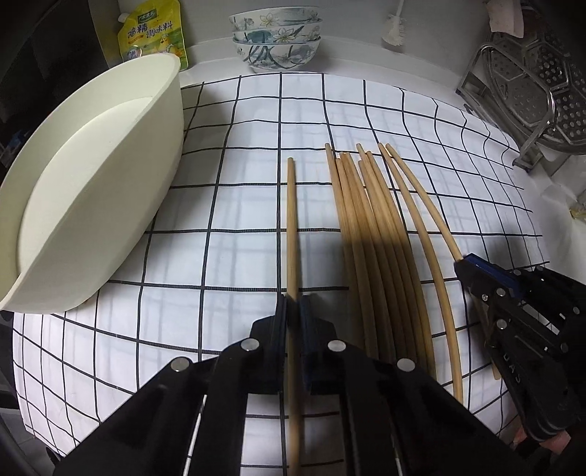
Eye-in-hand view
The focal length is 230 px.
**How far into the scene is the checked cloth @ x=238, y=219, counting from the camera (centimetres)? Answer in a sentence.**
From the viewpoint of this photo, the checked cloth @ x=238, y=219 is 14.9 centimetres away.

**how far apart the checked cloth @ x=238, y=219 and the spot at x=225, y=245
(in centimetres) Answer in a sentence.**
A straight line from the checked cloth @ x=238, y=219 to the spot at x=225, y=245 would be 2.1 centimetres long.

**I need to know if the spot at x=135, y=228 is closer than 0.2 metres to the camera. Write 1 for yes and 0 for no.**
1

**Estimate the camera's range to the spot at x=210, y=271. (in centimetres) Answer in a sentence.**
The z-distance from the camera to the spot at x=210, y=271 is 13.3 centimetres.

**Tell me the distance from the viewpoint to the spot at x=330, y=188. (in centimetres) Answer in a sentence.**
In this image, the depth of the spot at x=330, y=188 is roughly 16.2 centimetres.

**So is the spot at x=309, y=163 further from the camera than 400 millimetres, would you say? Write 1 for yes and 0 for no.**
0

